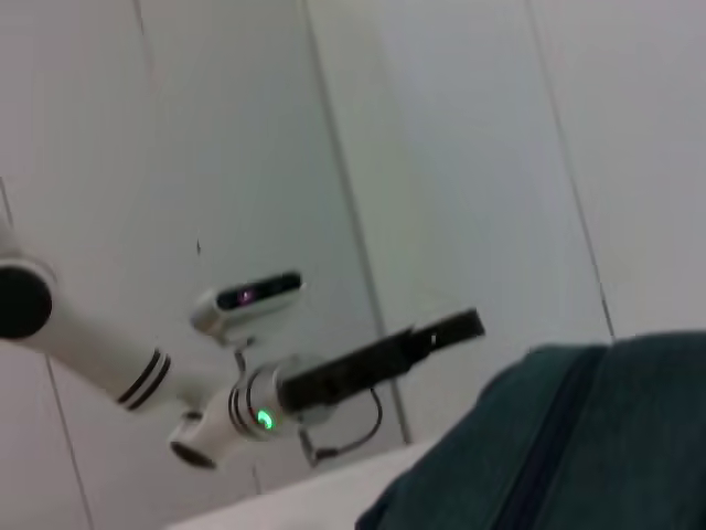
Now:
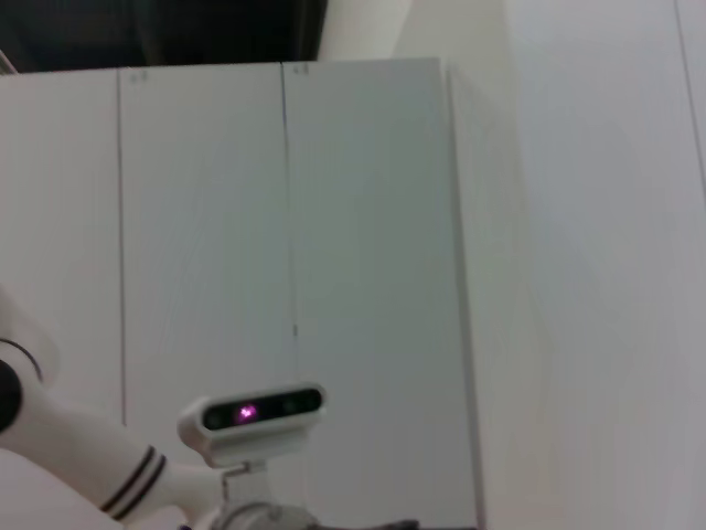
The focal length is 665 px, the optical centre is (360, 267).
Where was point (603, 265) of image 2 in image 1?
[472, 144]
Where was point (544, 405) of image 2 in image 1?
[435, 271]
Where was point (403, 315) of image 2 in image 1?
[299, 219]
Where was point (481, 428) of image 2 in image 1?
[382, 306]
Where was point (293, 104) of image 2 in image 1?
[160, 27]
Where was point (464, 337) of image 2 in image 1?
[357, 230]
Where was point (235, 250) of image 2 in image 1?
[128, 179]
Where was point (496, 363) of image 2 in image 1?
[389, 246]
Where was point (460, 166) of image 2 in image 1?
[331, 73]
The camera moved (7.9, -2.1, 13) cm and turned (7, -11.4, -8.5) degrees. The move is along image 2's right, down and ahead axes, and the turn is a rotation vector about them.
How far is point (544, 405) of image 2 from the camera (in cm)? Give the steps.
Same point in image 1: (435, 271)
Lens distortion: small
Without the rotation = (435, 271) rotated by (-7, 11.4, 8.5) degrees = (567, 377)
Disparity in y = 377 - 405 = -28 px
Pixels from centre = 377 - 267 = 110 px
Depth = (focal length * move down - pixels from centre * move ahead) / disparity = (665 * (-2.1) - 110 * 13) / (-28) = (-1396.5 - 1430) / (-28) = -2826.5 / (-28) = 100.9 cm
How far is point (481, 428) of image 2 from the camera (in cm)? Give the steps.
Same point in image 1: (382, 306)
Lens distortion: small
Without the rotation = (382, 306) rotated by (-7, 11.4, 8.5) degrees = (506, 404)
Disparity in x = 506 - 481 = 25 px
Pixels from centre = 506 - 360 = 146 px
Depth = (focal length * move right - pixels from centre * move ahead) / disparity = (665 * 7.9 - 146 * 13) / 25 = (5253.5 - 1898) / 25 = 3355.5 / 25 = 134.2 cm
